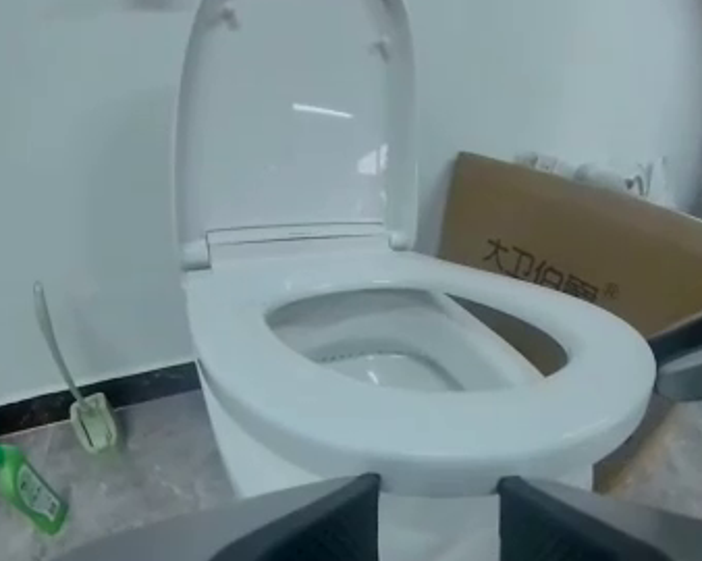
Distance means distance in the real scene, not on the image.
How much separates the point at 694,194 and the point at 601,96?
2.339m

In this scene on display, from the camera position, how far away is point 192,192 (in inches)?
17.74

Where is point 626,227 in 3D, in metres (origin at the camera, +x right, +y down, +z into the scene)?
(0.501, -0.121, 0.446)

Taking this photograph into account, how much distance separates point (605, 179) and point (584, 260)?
0.710ft

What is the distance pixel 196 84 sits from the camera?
414 mm

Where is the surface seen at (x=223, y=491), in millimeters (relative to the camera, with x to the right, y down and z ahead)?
(-295, 430, 585)

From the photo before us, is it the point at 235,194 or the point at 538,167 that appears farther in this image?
the point at 538,167

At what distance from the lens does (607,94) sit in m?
1.021

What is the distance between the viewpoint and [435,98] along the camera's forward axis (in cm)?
79.9

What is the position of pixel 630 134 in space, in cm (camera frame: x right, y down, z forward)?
(138.3, -84.8, 118.4)

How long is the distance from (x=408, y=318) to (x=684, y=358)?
36.8 cm

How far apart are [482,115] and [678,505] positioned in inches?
50.53

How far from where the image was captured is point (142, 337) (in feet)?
2.444

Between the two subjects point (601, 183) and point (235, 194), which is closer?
point (235, 194)

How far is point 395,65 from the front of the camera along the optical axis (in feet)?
1.699

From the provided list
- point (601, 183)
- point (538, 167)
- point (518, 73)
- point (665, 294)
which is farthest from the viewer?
point (518, 73)

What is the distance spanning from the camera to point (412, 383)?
1.575ft

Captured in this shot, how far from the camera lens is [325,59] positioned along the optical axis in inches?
19.05

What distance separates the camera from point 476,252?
32.89 inches

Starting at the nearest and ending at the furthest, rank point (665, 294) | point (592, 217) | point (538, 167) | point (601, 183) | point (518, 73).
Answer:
point (665, 294) < point (592, 217) < point (601, 183) < point (538, 167) < point (518, 73)

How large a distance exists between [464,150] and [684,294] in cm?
72.5

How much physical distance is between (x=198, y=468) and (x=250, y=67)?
30.30 inches

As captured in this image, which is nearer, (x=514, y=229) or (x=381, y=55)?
(x=381, y=55)
